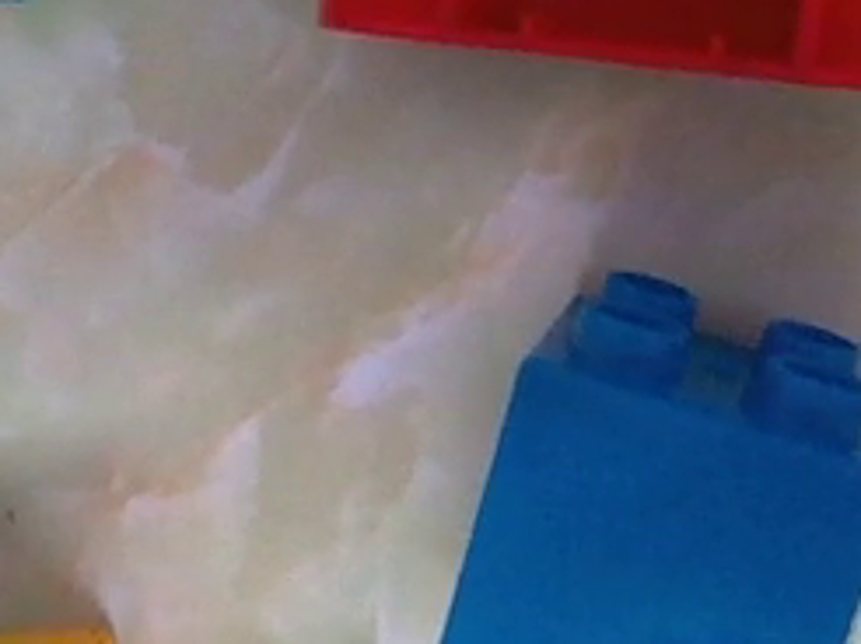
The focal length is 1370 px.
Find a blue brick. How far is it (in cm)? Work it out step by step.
Pixel: (691, 488)
Edge pixels: (481, 507), (848, 633)
Span in the image = sqrt((848 - 481)^2 + (633 - 507)^2) = 388 px
Actual span: about 3.1 cm
Depth = focal length * actual span / span in the image = 1370 * 3.1 / 388 = 10.9 cm
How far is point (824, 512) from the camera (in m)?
0.109
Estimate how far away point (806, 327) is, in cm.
13.1
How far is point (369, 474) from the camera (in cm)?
14.9
